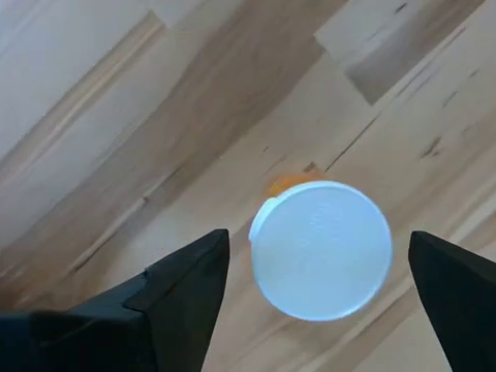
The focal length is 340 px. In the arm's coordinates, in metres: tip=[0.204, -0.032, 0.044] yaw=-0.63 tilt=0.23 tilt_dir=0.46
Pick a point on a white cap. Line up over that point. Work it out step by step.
White cap: pixel (319, 230)
Spot straight below the gripper: (324, 244)
Error right in the picture ≈ -0.002 m
Error up in the picture ≈ 0.005 m
Picture right, in the arm's axes = (cos(yaw), sin(yaw)) = (cos(-0.63), sin(-0.63)) = (0.808, -0.589)
Picture up, in the arm's axes = (-sin(yaw), cos(yaw)) = (0.589, 0.808)
Move = error right * picture right + error up * picture up = -0.002 * (0.808, -0.589) + 0.005 * (0.589, 0.808) = (0.001, 0.005) m
New position = tip + move = (0.204, -0.032) + (0.001, 0.005) = (0.205, -0.027) m
Distance to move = sqrt(0.001^2 + 0.005^2) = 0.005 m
Lined up already (within 0.02 m)? 0.005 < 0.02, so yes
